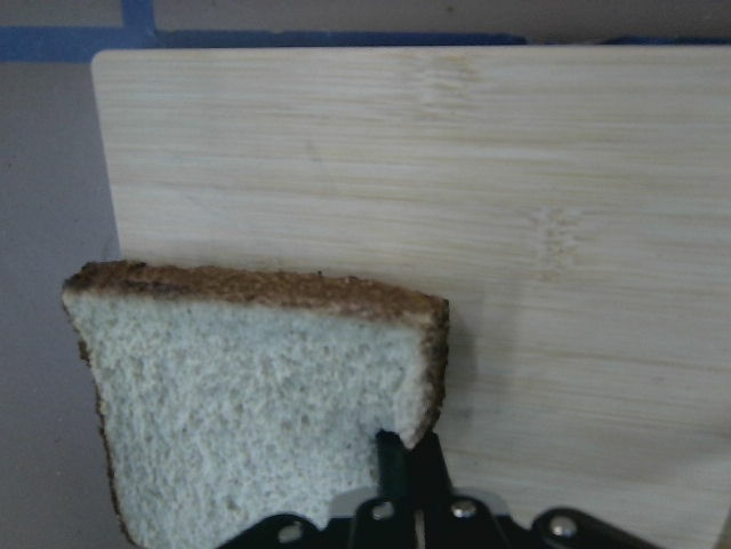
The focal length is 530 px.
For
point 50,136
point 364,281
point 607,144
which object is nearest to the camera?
point 607,144

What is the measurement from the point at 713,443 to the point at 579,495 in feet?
0.126

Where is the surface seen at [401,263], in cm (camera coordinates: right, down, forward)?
(0.9, -0.3, 14.2)

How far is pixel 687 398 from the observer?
0.137 meters

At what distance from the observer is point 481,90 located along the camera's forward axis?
12.4 cm

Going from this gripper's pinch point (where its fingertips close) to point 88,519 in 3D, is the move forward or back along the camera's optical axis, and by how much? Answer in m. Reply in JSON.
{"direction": "forward", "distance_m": 0.068}

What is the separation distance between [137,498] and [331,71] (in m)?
0.138

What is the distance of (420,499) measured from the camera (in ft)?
0.403

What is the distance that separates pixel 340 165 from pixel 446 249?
0.035 m

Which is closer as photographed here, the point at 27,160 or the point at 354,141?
the point at 354,141

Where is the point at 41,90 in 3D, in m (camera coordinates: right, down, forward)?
(-0.100, -0.056, 0.162)

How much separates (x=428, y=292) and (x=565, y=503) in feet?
0.250

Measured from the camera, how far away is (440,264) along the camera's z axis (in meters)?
0.140

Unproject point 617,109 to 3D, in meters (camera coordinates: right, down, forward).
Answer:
(0.056, -0.037, 0.119)

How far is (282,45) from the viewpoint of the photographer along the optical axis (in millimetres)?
141

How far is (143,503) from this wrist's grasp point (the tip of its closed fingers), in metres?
0.082

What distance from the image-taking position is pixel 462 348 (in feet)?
0.480

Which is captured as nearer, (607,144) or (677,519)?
(607,144)

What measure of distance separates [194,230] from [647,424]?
5.34 inches

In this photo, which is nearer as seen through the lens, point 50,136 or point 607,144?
point 607,144

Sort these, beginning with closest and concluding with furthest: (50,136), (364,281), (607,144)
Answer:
(607,144)
(364,281)
(50,136)

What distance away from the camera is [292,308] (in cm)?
13.6

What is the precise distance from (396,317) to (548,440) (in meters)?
0.060

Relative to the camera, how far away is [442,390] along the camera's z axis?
14.2 cm

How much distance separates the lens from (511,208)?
0.131 metres

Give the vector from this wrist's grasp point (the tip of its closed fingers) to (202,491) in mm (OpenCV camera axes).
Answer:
(-62, 8, 0)

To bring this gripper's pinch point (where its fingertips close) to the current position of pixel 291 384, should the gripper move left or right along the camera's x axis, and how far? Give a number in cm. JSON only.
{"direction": "left", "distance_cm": 3.2}
